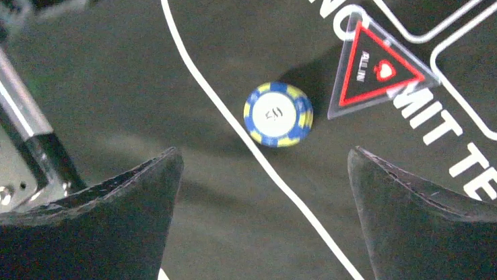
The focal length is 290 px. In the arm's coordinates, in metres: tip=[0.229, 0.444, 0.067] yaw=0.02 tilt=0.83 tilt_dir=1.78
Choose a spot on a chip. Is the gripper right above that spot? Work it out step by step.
Chip: pixel (277, 114)
Going straight down, the gripper lands at: (276, 142)
Offset right in the image ~ 0.000 m
Offset up in the image ~ 0.017 m
Image right, in the arm's axes = (cos(yaw), sin(yaw)) = (cos(0.02), sin(0.02)) = (1.000, 0.020)
Image up, in the arm's axes = (-sin(yaw), cos(yaw)) = (-0.020, 1.000)
Move = offset right * image right + offset up * image up = 0.000 * (1.000, 0.020) + 0.017 * (-0.020, 1.000) = (0.000, 0.017) m
Goal = tip + move = (0.229, 0.444) + (0.000, 0.017) = (0.229, 0.461) m
Distance to move = sqrt(0.000**2 + 0.017**2) = 0.017 m
Lined up (within 0.02 m)? 0.017 < 0.02, so yes
